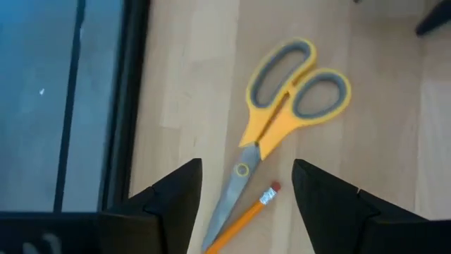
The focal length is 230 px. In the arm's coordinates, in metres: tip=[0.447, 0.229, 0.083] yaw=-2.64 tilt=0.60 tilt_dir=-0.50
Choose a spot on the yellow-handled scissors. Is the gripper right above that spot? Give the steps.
Yellow-handled scissors: pixel (276, 117)
Where the gripper would land: (275, 166)
Error right in the image ≈ 0.004 m
Error up in the image ≈ 0.038 m
Image right, in the arm's axes = (cos(yaw), sin(yaw)) = (cos(-2.64), sin(-2.64)) = (-0.877, -0.481)
Image up, in the arm's axes = (-sin(yaw), cos(yaw)) = (0.481, -0.877)
Move = error right × image right + error up × image up = 0.004 × (-0.877, -0.481) + 0.038 × (0.481, -0.877) = (0.015, -0.035) m
New position = tip + move = (0.447, 0.229) + (0.015, -0.035) = (0.462, 0.194) m
Distance to move = √(0.015² + (-0.035)²) = 0.038 m
Lined up (within 0.02 m)? 0.038 ≥ 0.02, so no
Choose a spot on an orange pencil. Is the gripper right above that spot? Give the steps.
Orange pencil: pixel (268, 195)
Where the gripper would land: (275, 166)
Error right in the image ≈ -0.006 m
Error up in the image ≈ -0.023 m
Image right, in the arm's axes = (cos(yaw), sin(yaw)) = (cos(-2.64), sin(-2.64)) = (-0.877, -0.481)
Image up, in the arm's axes = (-sin(yaw), cos(yaw)) = (0.481, -0.877)
Move = error right × image right + error up × image up = -0.006 × (-0.877, -0.481) + (-0.023) × (0.481, -0.877) = (-0.006, 0.023) m
New position = tip + move = (0.447, 0.229) + (-0.006, 0.023) = (0.441, 0.252) m
Distance to move = √((-0.006)² + 0.023²) = 0.024 m
Lined up (within 0.02 m)? 0.024 ≥ 0.02, so no
